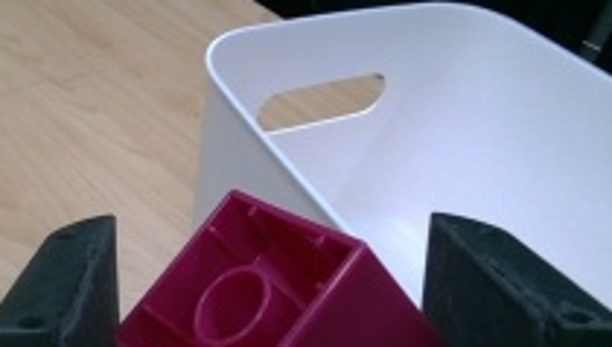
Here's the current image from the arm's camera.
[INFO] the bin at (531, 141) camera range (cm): 34.2
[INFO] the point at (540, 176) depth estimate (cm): 34.2
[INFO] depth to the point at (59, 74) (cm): 48.1
